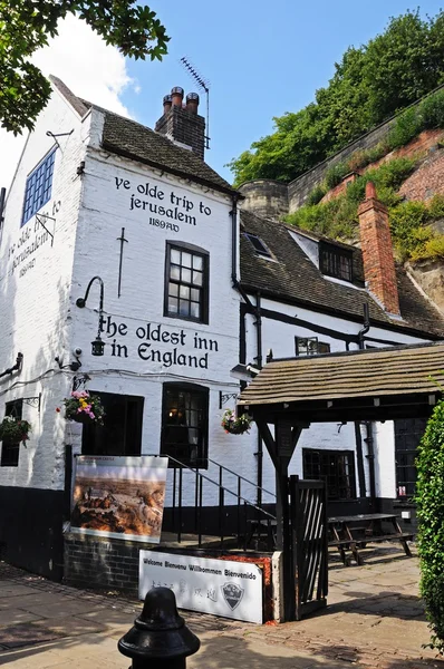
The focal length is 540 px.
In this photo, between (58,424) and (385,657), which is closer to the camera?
(385,657)

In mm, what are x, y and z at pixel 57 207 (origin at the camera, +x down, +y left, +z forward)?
(-2712, 3525, 11648)

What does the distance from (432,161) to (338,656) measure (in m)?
23.3

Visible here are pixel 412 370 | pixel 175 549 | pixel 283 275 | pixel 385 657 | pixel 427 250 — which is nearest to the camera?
pixel 385 657

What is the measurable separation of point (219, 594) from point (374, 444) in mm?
9096

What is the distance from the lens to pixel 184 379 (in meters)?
11.1

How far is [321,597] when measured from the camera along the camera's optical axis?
23.3 ft

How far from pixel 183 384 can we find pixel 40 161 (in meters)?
6.74

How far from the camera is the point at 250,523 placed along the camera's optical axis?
11.0 metres

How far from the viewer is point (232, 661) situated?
4977 mm

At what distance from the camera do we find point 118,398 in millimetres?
10242

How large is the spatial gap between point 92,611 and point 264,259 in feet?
33.9

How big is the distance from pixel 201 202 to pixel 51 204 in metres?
3.33

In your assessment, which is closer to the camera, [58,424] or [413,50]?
[58,424]

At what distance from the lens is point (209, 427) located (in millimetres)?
11211

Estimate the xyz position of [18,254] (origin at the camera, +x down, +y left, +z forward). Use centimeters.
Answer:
(-198, 505, 1350)

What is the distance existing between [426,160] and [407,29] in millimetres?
14407

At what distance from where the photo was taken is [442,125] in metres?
25.6

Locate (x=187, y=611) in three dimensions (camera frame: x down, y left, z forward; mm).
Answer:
(3569, 438, 7000)

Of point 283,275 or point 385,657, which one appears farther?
point 283,275

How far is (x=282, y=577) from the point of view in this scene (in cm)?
649

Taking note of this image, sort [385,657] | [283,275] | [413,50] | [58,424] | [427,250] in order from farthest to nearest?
1. [413,50]
2. [427,250]
3. [283,275]
4. [58,424]
5. [385,657]

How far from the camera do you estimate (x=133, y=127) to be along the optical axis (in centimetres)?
1382
